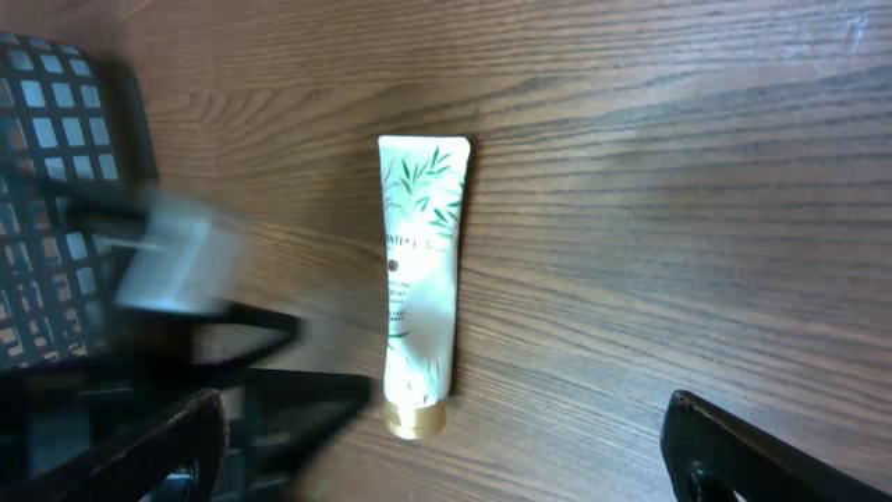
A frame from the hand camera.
Quick check: fingertips to the white Pantene tube at <423, 161>, along the approach axis, how far, in m? No need to be exact. Format: JSON -> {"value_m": 0.21}
Is the gold cap at <413, 423> left or right of the gripper, and by how much, in m? No need to be exact. Format: JSON Use signs: + is right. -> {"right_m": -0.02}
How much more forward travel do the fingers need to be level with the gold cap at <413, 423>, in m? No need to be exact. Format: JSON -> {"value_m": 0.16}
Is the white Pantene tube at <423, 161> further left than the gripper is? Format: JSON -> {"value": true}
Looking through the gripper camera, what's the vertical distance between the gripper's aim line and the gold cap at <413, 423>, in m? No need to be exact. Format: JSON Positive means up. -> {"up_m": -0.17}
